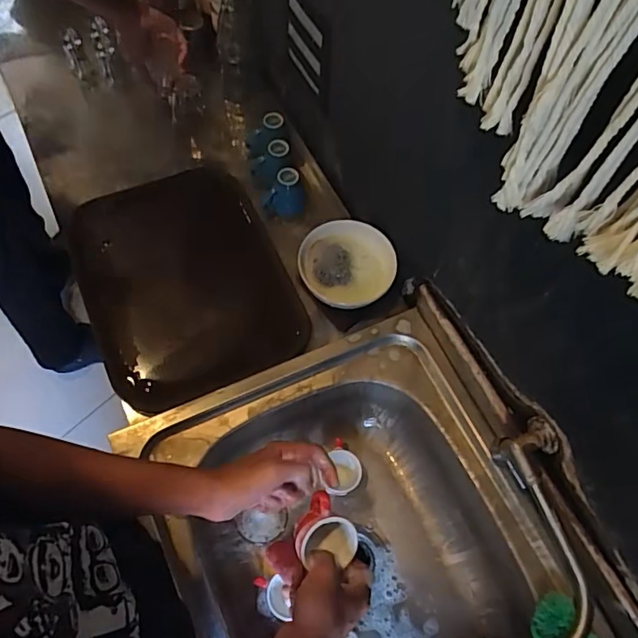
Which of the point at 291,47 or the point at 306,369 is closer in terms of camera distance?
the point at 306,369

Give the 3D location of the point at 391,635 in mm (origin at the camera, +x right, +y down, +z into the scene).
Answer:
(105, 455, 706)

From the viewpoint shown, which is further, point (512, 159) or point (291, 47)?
point (291, 47)

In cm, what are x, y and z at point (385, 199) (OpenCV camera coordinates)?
(11.1, -19.8, 88.6)

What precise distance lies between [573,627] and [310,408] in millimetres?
426

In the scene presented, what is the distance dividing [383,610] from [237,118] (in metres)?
0.919

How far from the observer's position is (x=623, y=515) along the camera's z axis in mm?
539

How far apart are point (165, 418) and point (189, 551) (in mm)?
179

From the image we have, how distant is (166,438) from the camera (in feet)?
2.299

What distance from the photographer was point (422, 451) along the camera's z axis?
2.655 ft

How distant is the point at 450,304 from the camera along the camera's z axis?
720 mm

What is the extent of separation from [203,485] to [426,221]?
59.7 centimetres

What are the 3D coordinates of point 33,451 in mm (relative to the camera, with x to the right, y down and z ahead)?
(-243, 113, 428)

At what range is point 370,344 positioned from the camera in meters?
0.774

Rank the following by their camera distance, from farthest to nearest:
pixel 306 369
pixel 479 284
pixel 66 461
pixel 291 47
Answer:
pixel 291 47 > pixel 306 369 > pixel 479 284 > pixel 66 461

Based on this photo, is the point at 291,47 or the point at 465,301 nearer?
the point at 465,301

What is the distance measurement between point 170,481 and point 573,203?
0.410 metres

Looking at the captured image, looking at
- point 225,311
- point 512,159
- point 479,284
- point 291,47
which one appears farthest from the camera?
point 225,311

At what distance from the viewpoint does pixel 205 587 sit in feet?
2.023

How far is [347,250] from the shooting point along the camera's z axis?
0.833 metres

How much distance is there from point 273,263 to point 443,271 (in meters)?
0.334

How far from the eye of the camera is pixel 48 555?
0.282 meters

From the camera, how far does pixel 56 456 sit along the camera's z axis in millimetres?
437
